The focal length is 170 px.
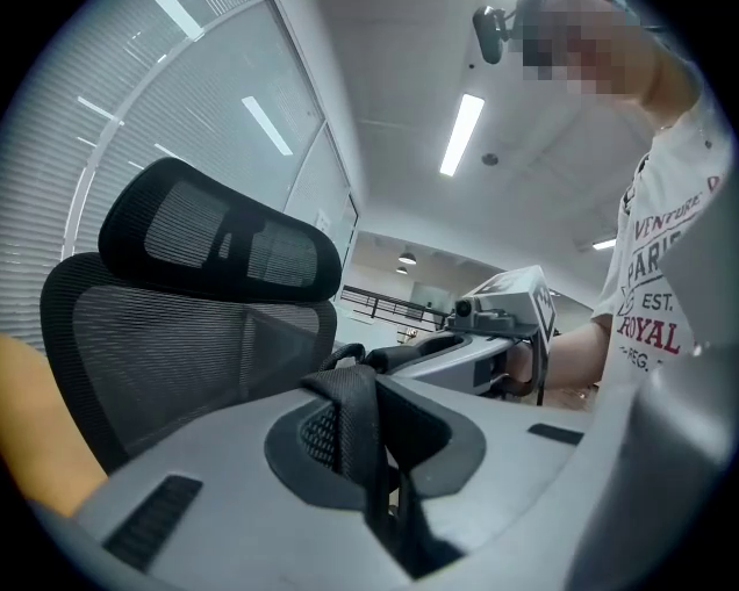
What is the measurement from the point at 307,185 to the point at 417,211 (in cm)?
230.5

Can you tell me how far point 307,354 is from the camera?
0.40 metres

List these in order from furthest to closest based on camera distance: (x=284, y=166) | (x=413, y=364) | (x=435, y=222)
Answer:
1. (x=435, y=222)
2. (x=284, y=166)
3. (x=413, y=364)

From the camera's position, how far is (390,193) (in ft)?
9.80

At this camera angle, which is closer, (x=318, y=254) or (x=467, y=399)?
(x=467, y=399)

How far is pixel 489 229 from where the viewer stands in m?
2.85

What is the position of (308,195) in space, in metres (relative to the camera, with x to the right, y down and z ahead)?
(-0.518, -0.847, 1.322)

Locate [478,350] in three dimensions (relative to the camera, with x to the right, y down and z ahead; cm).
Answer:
(7.8, 4.0, 11.2)

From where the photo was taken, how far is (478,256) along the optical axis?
9.542 ft

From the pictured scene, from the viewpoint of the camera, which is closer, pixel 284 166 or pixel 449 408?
pixel 449 408

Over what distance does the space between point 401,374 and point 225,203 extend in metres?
0.31

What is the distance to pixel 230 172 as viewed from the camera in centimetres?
60.3

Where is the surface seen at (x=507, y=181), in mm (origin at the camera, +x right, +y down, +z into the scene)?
(2291, -1890, 2150)

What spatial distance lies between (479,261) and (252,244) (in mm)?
3529

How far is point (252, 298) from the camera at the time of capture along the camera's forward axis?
259 mm

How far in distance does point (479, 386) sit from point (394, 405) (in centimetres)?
6.8

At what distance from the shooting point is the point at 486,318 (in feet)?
0.48

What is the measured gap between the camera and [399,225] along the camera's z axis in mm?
3041

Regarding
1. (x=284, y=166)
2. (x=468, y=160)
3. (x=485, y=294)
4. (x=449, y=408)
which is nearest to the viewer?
(x=449, y=408)

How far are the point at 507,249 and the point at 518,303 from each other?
3820 mm

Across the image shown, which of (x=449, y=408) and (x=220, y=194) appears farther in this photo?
(x=220, y=194)

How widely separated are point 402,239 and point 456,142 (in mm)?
1817

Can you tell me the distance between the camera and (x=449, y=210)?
290.7 centimetres
